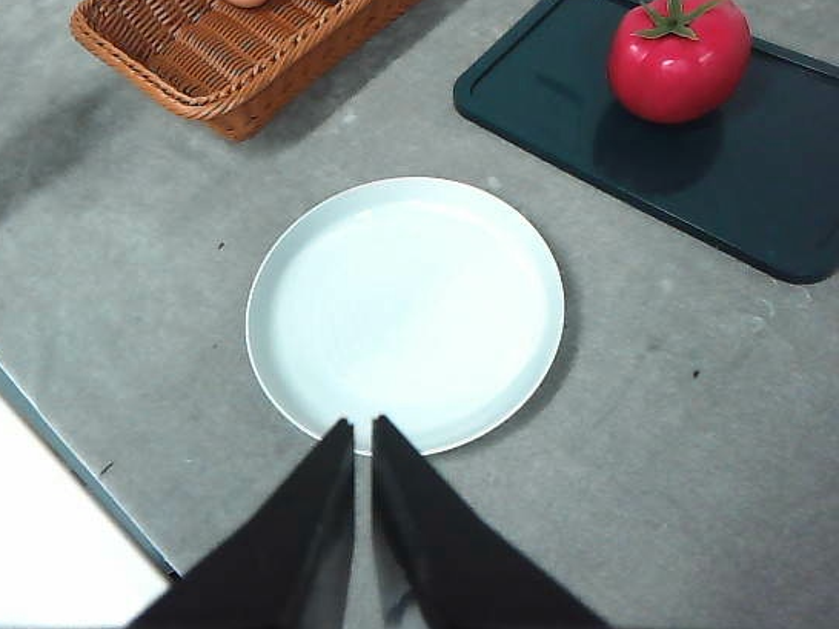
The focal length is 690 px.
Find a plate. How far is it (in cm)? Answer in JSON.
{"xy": [406, 302], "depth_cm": 41.9}
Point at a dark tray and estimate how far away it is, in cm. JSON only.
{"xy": [744, 176], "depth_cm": 42.1}
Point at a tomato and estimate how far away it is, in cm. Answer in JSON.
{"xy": [679, 51], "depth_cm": 40.2}
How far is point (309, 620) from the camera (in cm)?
7.9
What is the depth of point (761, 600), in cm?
31.0
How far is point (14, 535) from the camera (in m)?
0.39
